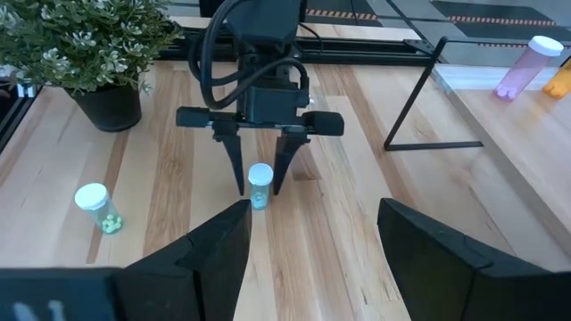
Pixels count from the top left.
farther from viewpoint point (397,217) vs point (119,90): Point (119,90).
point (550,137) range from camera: 274 millimeters.
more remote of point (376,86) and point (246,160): Point (376,86).
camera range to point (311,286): 302 millimeters.
